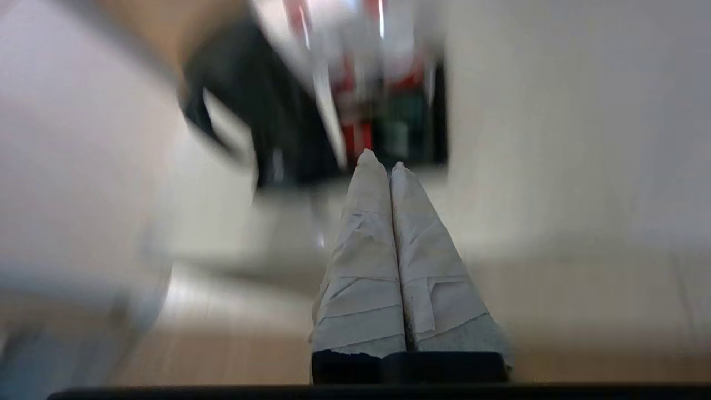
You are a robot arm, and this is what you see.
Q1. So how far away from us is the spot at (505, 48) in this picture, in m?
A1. 0.566

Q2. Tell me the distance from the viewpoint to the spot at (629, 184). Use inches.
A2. 16.4

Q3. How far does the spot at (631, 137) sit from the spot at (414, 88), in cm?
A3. 28.0

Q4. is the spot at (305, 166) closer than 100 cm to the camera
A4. yes

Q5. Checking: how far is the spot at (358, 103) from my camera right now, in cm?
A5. 54.6

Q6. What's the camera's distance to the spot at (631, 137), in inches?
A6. 17.1

